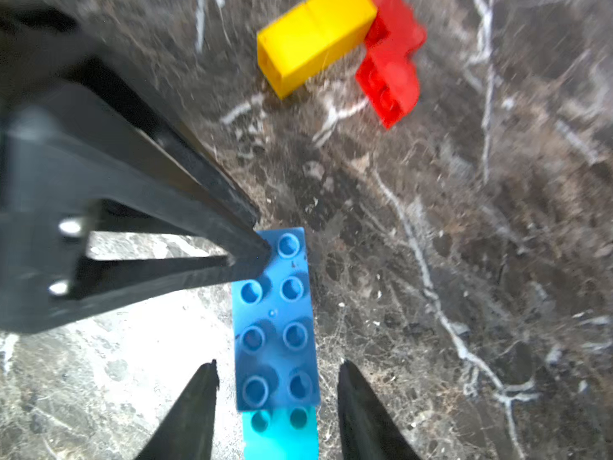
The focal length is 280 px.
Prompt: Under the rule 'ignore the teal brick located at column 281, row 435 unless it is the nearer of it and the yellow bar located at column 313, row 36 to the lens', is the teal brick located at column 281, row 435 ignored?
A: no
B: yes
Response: A

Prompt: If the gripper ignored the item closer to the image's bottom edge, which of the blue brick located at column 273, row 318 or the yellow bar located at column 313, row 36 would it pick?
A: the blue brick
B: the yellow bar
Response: B

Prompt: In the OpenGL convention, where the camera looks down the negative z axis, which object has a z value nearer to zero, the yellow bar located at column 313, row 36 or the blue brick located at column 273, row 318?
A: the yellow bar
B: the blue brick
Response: B

